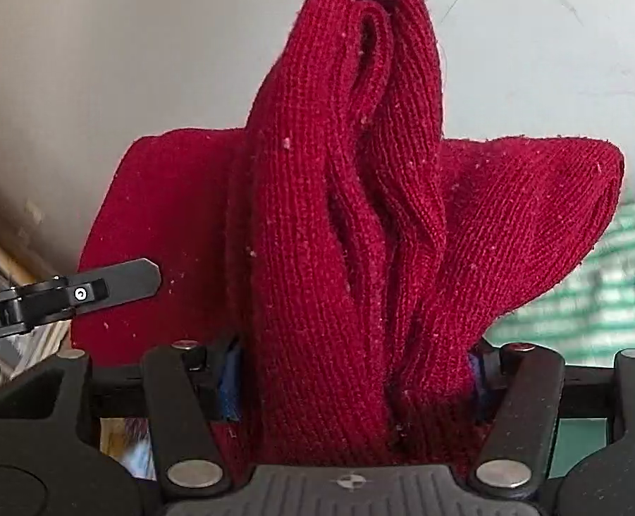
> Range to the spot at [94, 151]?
roughly 0.940 m
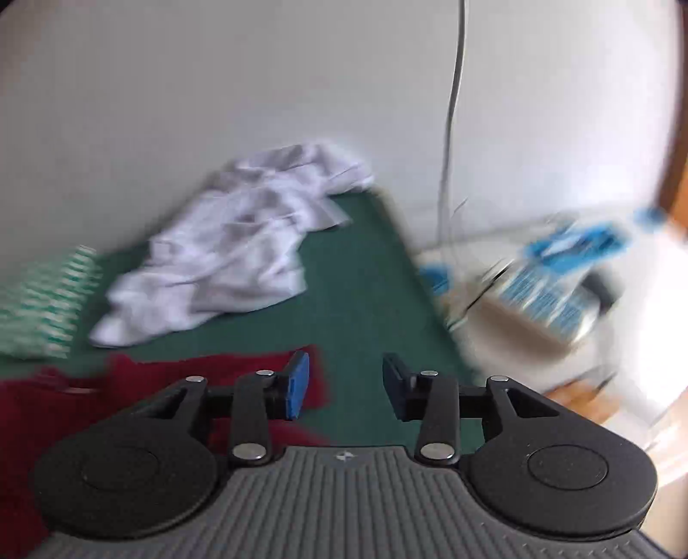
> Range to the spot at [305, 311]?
roughly 0.281 m
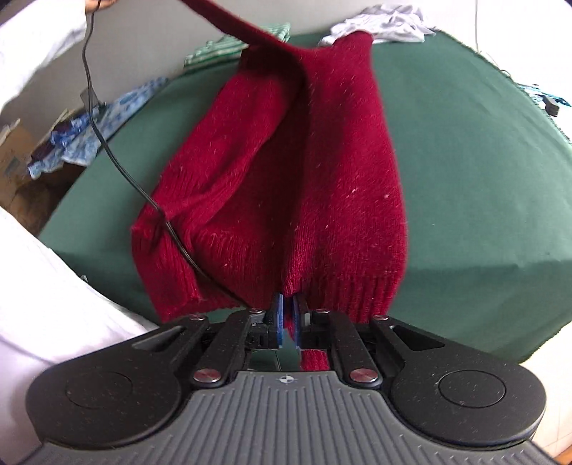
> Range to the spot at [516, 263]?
roughly 0.126 m
